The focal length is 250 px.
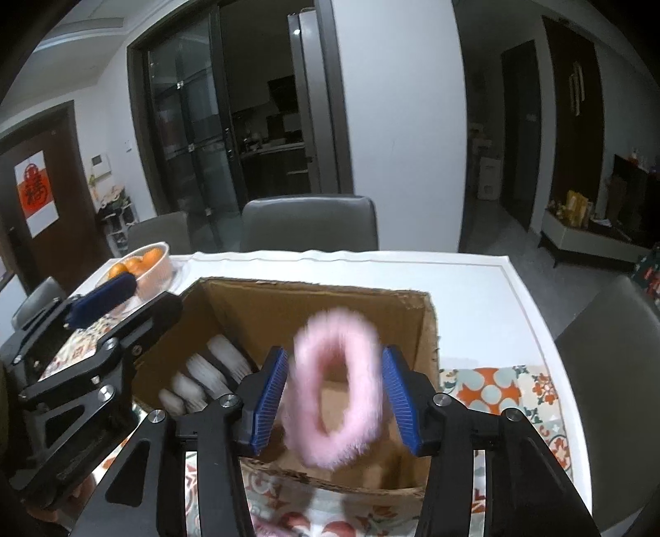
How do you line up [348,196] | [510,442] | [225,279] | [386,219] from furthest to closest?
1. [386,219]
2. [348,196]
3. [225,279]
4. [510,442]

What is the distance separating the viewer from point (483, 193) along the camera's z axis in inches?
107.21

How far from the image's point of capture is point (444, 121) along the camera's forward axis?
0.933 m

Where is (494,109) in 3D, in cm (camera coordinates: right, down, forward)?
(205.3, -223.5, 217.6)

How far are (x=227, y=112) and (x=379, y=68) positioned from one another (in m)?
0.900

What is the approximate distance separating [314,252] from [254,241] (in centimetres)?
18.0

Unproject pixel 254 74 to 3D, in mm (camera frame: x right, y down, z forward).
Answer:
(-1071, -2835, 2442)

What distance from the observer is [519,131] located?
186.3 cm

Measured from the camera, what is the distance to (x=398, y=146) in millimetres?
1065

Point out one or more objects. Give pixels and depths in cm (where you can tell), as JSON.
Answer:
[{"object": "pink fluffy ring", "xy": [303, 393]}, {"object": "white table", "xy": [474, 281], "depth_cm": 42.1}]

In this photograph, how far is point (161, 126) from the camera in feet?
4.160

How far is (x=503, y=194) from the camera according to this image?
2564 mm

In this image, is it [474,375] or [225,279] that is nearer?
[225,279]

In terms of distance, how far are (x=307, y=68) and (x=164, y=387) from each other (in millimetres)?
1547

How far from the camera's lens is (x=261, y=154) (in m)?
3.015

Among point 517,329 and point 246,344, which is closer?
point 246,344

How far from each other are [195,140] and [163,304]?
5.814 feet

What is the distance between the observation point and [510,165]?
224.1 centimetres
